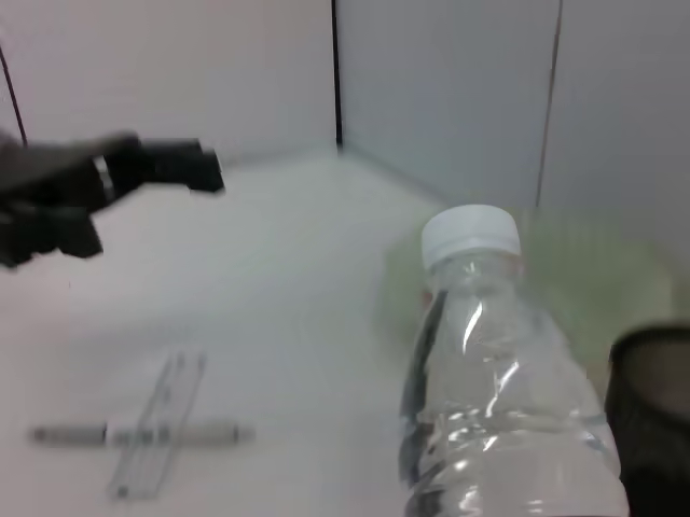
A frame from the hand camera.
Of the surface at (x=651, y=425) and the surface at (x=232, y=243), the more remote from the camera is the surface at (x=232, y=243).
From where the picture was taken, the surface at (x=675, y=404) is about three hundred sixty-eight millimetres away.
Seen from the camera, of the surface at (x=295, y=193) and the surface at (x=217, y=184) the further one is the surface at (x=295, y=193).
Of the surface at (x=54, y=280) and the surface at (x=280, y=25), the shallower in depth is the surface at (x=54, y=280).
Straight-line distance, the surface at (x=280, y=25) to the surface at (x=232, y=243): three hundred thirty-six millimetres.
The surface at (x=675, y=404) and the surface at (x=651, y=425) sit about seventy-seven millimetres from each other.
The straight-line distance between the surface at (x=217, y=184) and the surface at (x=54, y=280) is two hundred eighty-nine millimetres.
